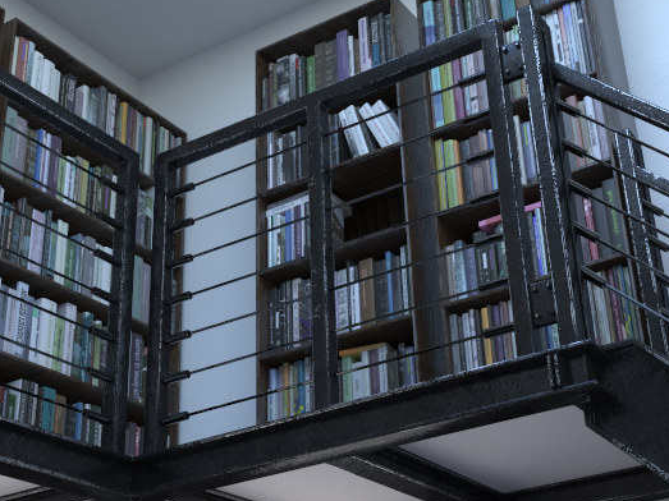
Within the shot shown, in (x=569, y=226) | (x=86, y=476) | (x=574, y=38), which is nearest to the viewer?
(x=569, y=226)

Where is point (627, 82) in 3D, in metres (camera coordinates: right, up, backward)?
(0.89, 0.51, -3.40)

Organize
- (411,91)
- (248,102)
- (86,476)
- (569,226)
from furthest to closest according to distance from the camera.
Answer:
(248,102) → (411,91) → (86,476) → (569,226)

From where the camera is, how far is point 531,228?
3.11 m

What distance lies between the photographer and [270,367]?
3.48 m

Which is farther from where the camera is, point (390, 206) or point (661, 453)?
point (390, 206)

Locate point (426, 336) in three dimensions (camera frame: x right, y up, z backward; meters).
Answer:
(0.26, -0.24, -3.20)

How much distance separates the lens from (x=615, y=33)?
345 centimetres

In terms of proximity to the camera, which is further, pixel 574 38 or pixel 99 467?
pixel 574 38

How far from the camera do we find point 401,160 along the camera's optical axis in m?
3.53

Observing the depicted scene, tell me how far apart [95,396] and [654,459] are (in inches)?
82.4

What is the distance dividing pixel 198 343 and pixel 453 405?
1883 millimetres

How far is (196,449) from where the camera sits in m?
2.59

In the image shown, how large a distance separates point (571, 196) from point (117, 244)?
118cm

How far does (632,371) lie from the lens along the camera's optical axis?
2158 millimetres

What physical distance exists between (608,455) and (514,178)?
82 cm

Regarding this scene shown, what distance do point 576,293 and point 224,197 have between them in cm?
219

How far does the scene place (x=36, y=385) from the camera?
3.44 meters

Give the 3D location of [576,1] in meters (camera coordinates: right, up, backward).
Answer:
(0.71, 0.73, -3.29)

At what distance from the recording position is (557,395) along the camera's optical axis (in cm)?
213

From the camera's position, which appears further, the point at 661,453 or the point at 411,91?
the point at 411,91

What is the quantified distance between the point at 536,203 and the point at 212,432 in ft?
4.60

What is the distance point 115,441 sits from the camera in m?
2.66
